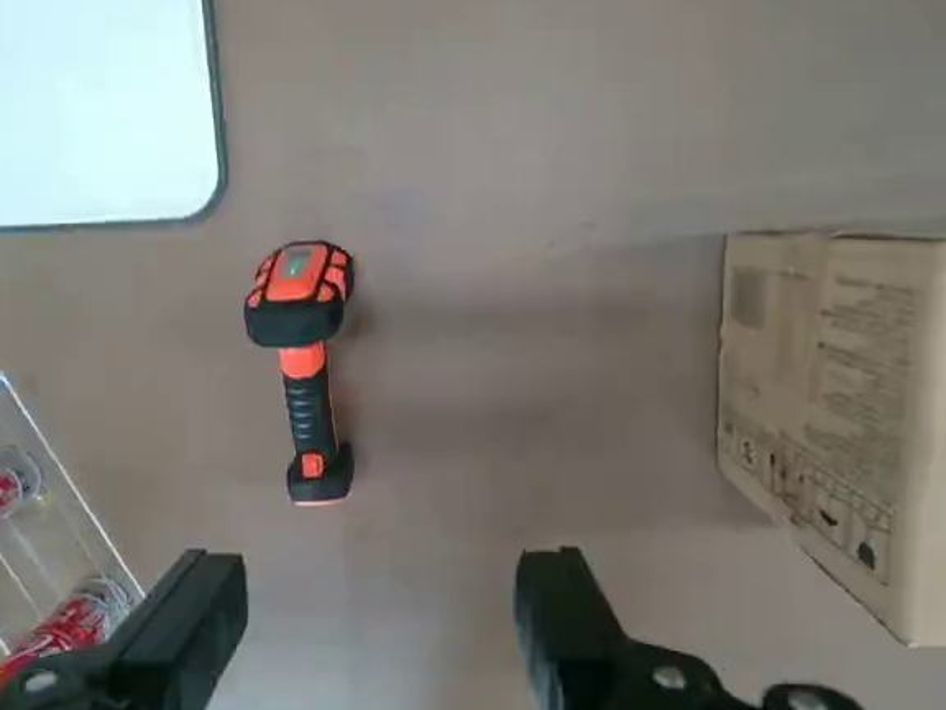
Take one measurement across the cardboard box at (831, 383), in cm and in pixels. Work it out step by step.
Actual size ≈ 19.8 cm
Endpoints: (831, 235), (831, 576)
Size in pixels = 576 − 235 = 341 px
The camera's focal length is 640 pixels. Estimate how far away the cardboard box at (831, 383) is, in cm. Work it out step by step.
Depth = focal length × actual size / size in pixels = 640 × 19.8 / 341 = 37.2 cm
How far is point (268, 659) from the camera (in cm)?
60.2
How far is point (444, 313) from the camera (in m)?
0.522
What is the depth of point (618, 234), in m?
0.505
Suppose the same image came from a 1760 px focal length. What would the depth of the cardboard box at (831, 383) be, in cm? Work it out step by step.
Depth = focal length × actual size / size in pixels = 1760 × 19.8 / 341 = 102.2 cm
